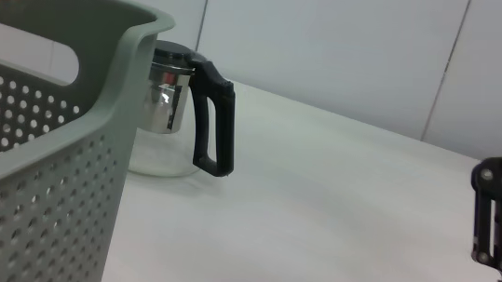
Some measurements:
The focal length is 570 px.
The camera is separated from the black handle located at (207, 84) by 20.7 in.
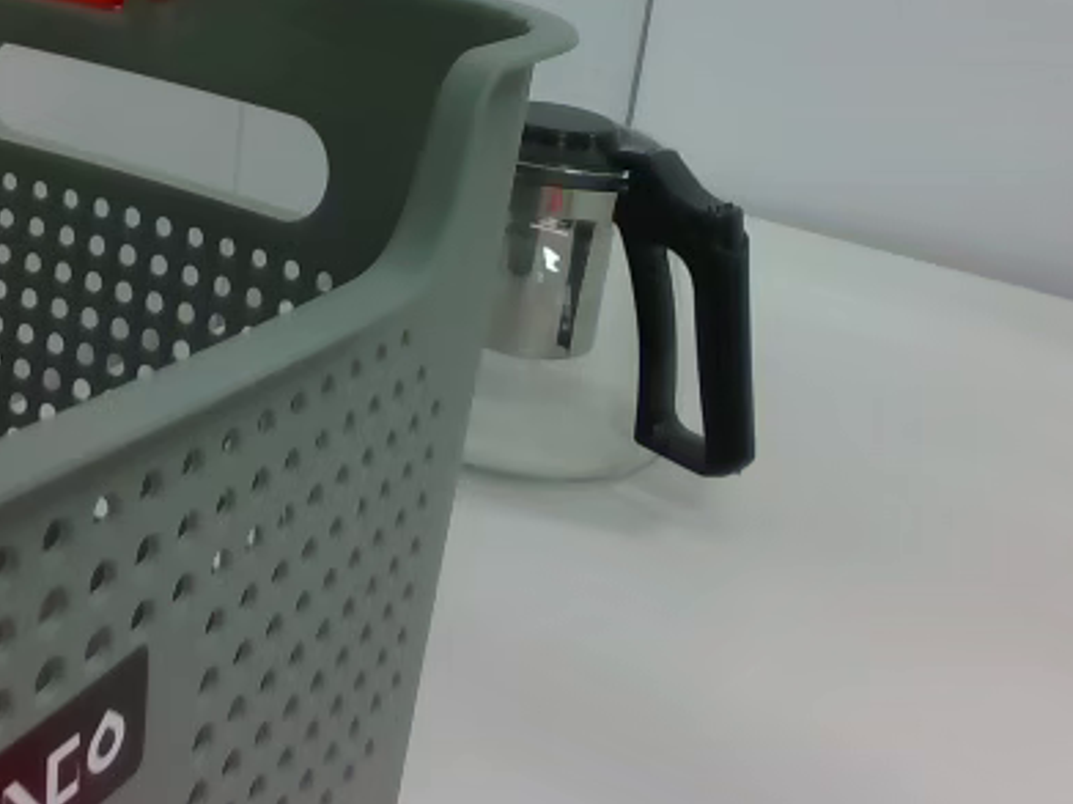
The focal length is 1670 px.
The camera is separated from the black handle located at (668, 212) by 21.9 in.
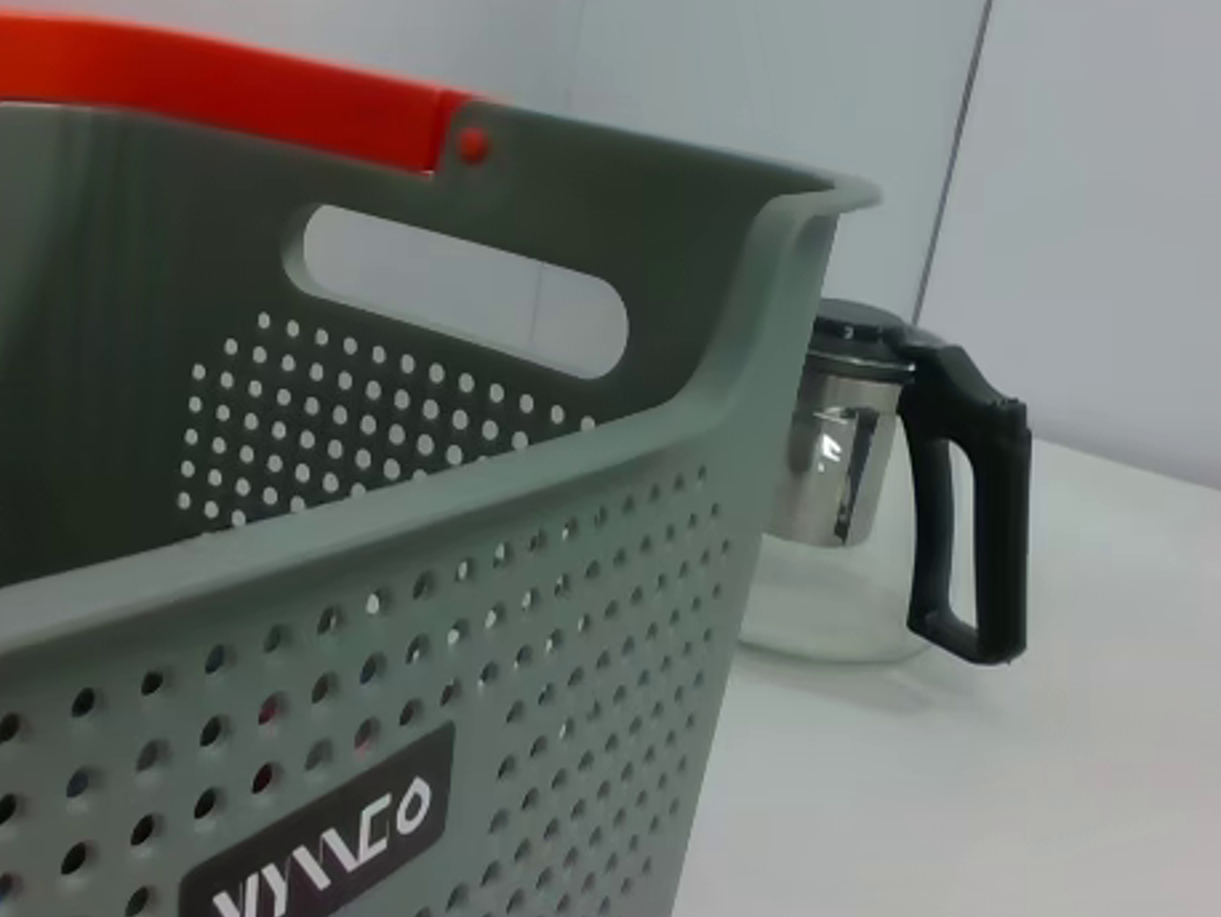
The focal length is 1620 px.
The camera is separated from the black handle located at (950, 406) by 21.8 in.
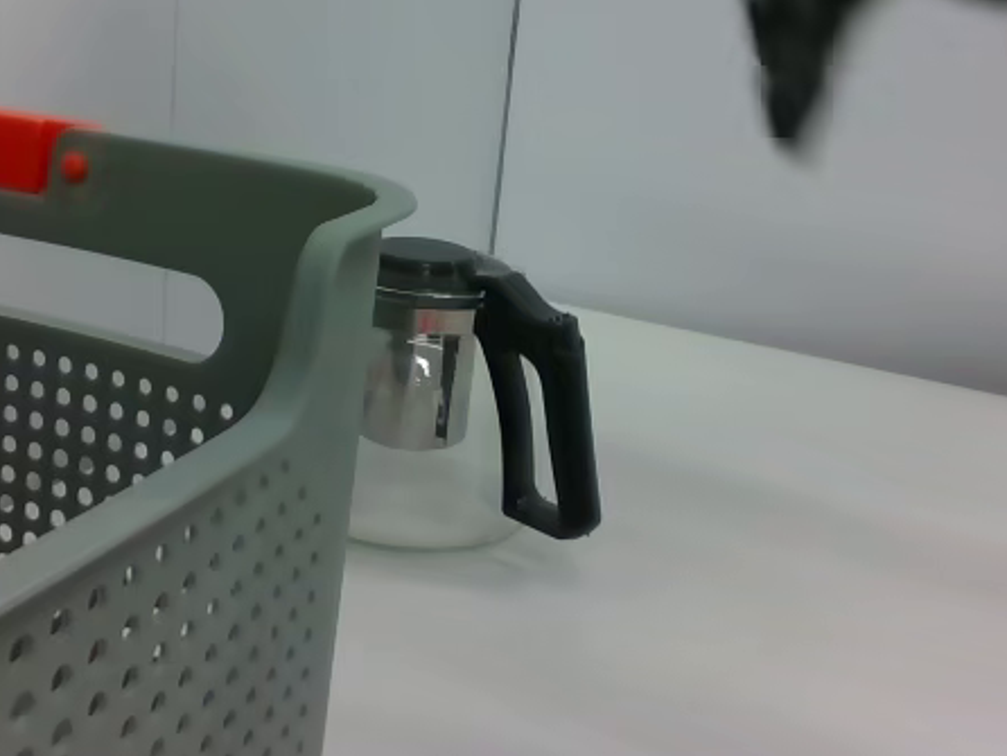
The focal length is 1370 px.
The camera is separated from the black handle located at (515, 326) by 21.9 in.
